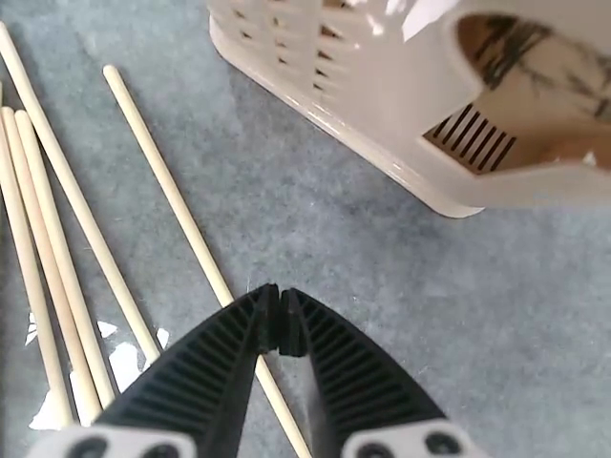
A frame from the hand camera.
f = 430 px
Q1. Find the depth of the spot @ column 410, row 295.
A1. approximately 192 mm

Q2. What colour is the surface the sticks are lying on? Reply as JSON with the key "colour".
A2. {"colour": "grey"}

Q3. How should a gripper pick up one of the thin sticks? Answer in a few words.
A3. Pinch gently across its width

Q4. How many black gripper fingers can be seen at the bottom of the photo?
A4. Two fingers

Q5. Depth estimate for the point at column 306, row 192, please.
A5. approximately 188 mm

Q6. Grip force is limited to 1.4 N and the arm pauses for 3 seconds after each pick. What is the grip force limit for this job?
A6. The grip force limit is 1.4 N.

Q7. Using depth, how far is the spot @ column 410, row 295 from the point at column 537, row 375?
A7. approximately 69 mm

